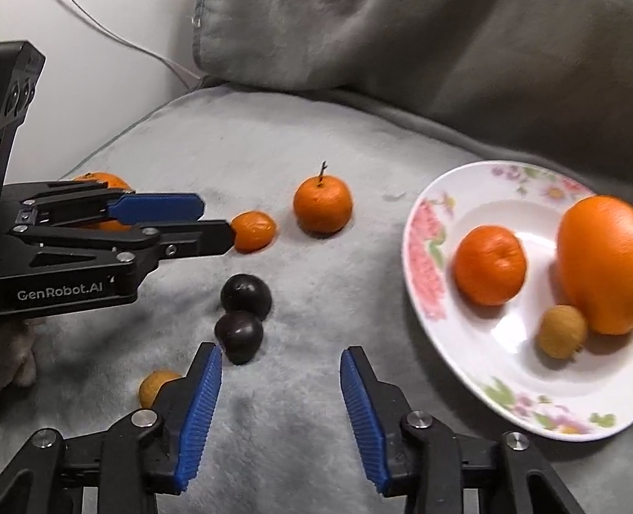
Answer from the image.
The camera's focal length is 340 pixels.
Prompt: Tell me the distance from the viewpoint to point column 462, row 277.
Response: Approx. 159 millimetres

Prompt: Need to know the nearer one: point column 479, row 268 or point column 300, row 293.
Response: Point column 479, row 268

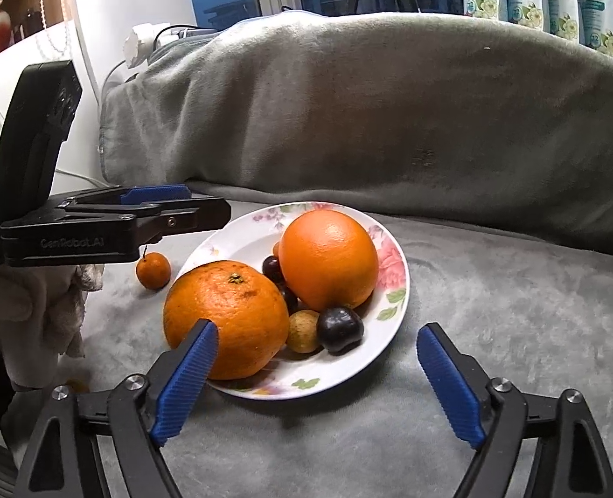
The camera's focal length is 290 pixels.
Prompt: Tell me the distance from the viewpoint to point column 408, row 224.
Response: Approx. 261 millimetres

Prompt: Need to know the nearer one: point column 322, row 158 or point column 477, row 401.
Response: Point column 477, row 401

